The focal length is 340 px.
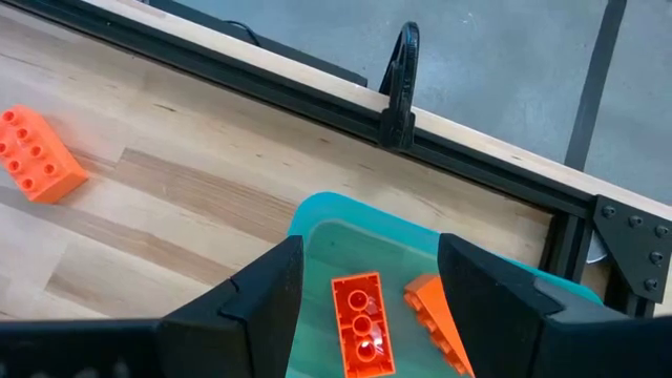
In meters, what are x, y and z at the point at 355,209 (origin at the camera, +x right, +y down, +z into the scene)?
(0.008, 0.013, 0.219)

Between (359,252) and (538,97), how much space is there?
1292 mm

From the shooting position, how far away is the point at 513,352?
0.067 meters

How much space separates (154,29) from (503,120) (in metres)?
1.218

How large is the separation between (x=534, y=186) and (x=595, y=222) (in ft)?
0.156

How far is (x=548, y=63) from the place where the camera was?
128.8cm

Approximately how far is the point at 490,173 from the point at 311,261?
0.486 feet

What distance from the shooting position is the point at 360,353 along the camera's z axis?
0.669ft

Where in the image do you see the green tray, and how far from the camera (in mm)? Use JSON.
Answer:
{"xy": [336, 225], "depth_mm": 256}

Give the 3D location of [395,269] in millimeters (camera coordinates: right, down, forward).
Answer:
(39, 60, 254)

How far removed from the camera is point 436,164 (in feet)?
0.845

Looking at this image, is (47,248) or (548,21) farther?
(548,21)

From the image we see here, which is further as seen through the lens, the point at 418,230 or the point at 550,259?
the point at 550,259

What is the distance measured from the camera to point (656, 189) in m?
1.226

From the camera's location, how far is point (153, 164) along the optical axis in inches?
10.12

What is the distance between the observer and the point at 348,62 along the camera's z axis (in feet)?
4.000

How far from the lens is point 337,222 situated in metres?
0.256

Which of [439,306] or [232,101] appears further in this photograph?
[232,101]
